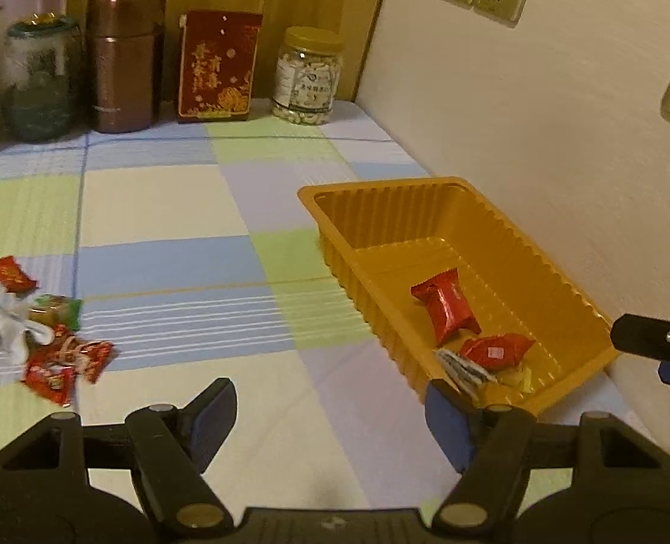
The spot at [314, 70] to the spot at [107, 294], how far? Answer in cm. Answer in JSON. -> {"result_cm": 44.4}
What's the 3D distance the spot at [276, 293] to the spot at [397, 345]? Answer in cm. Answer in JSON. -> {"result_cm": 11.9}
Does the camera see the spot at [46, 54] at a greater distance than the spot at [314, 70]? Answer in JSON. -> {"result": false}
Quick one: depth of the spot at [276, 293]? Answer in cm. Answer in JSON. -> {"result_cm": 39.4}
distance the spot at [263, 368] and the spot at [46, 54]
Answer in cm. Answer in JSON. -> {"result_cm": 47.5}
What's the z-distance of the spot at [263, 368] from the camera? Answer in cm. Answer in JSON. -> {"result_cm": 33.1}
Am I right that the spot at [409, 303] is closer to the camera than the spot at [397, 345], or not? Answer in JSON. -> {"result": false}
